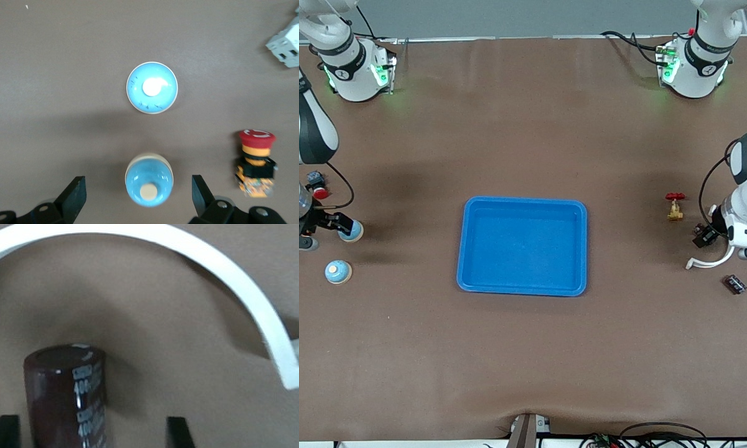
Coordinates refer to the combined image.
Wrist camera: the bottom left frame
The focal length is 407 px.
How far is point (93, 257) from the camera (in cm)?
16.2
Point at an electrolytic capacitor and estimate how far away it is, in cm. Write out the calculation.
Location: (70, 427)
Edge pixels: (32, 432), (106, 429)
Apparent size = sqrt((106 - 32)^2 + (432 - 429)^2) = 74 px
Physical size: about 2.9 cm
Depth = focal length * physical size / apparent size = 407 * 2.9 / 74 = 15.9 cm
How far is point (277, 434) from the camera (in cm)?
17.6
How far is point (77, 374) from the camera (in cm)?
14.8
